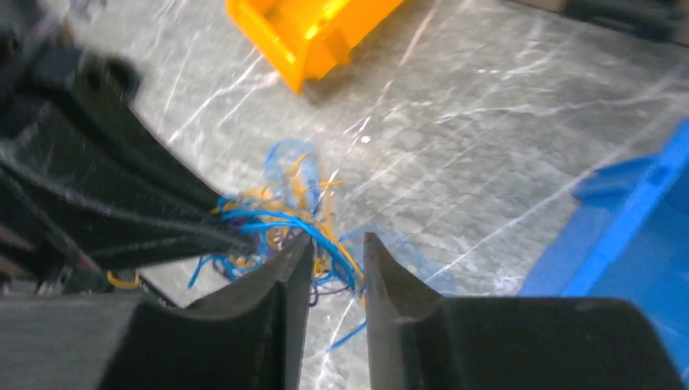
Judging by eye, the blue bin seen at (623,219) is 18.8cm from the camera.
The yellow bin seen at (305,53) is located 19.3cm from the end effector's fingertips.
The side of the gripper that the blue bin seen at (623,219) is on is the right.
